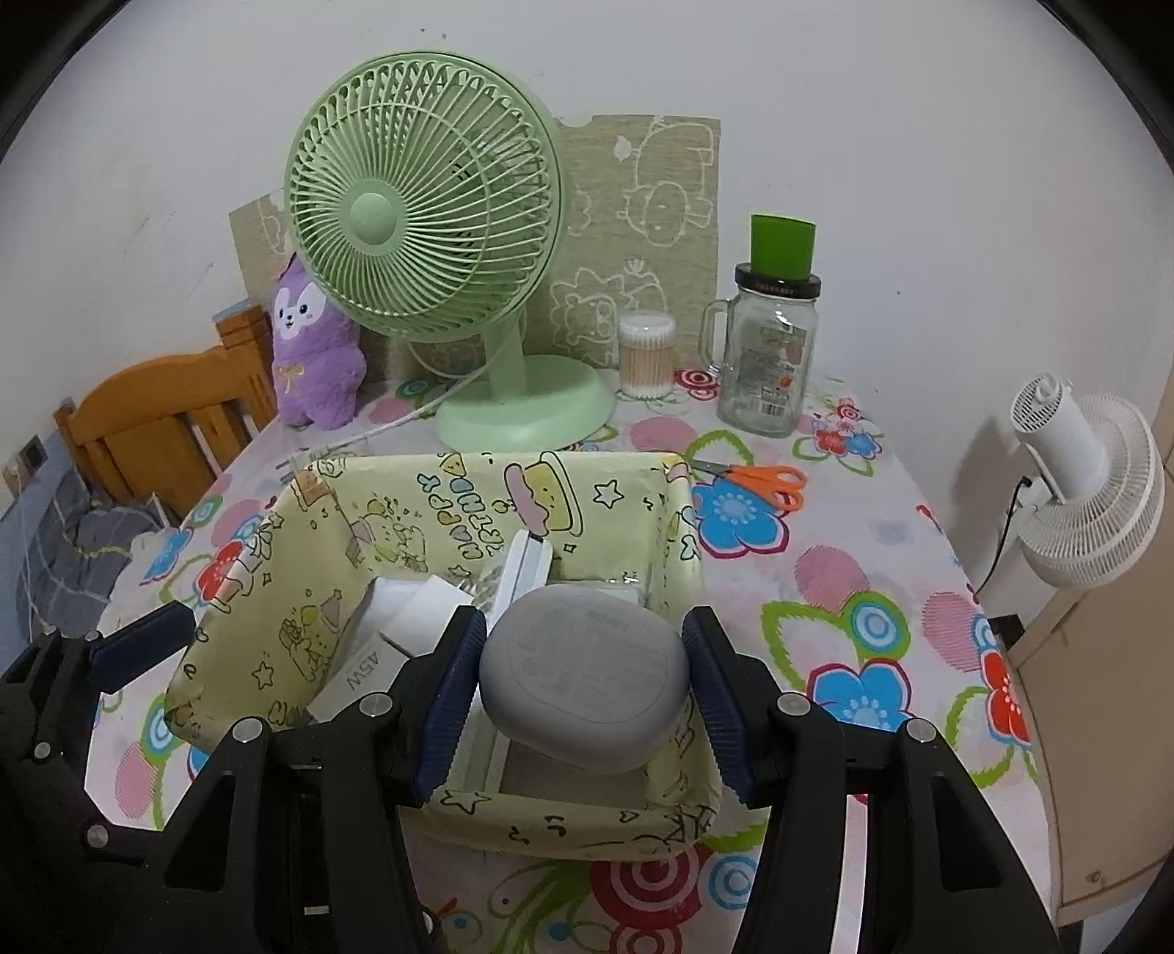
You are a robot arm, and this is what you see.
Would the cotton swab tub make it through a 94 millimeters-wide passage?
yes
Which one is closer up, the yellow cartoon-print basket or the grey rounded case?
the grey rounded case
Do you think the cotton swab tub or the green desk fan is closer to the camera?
the green desk fan
